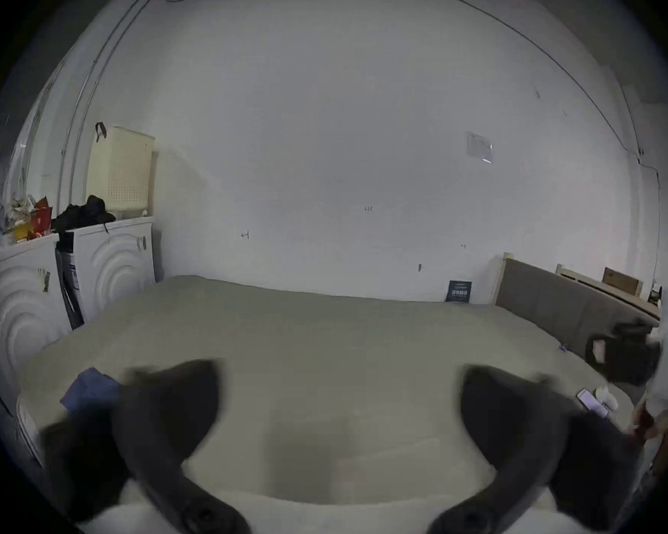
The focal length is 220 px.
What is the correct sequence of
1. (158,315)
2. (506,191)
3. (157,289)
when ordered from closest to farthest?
1. (158,315)
2. (157,289)
3. (506,191)

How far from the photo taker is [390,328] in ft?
2.644

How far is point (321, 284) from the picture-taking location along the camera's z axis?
3.791 feet

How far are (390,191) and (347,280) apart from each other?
0.525m

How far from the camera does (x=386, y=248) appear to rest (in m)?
1.122

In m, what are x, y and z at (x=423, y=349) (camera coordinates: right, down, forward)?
(0.303, 0.285, 0.660)

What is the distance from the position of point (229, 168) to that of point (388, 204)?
87.9 cm

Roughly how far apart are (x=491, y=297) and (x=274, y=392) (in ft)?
4.614

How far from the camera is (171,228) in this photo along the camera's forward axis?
1069mm

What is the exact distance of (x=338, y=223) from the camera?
1.086 meters

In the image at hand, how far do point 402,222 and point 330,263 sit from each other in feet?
1.451

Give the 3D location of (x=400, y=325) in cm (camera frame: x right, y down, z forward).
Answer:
(27.1, 24.1, 83.4)

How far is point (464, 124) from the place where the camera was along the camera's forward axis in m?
0.945

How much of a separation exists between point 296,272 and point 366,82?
113.9cm

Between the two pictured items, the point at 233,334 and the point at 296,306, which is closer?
the point at 233,334

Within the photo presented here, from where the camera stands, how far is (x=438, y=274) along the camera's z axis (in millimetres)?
1168

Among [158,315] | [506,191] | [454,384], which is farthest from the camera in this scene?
[506,191]

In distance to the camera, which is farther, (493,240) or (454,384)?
(493,240)

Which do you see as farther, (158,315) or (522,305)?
(522,305)

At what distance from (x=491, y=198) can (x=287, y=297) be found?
1.336m

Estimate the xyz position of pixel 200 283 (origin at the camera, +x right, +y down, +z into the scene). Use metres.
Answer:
(-0.728, 0.090, 1.027)

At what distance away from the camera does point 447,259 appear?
114.7cm

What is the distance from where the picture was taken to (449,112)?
3.046 ft
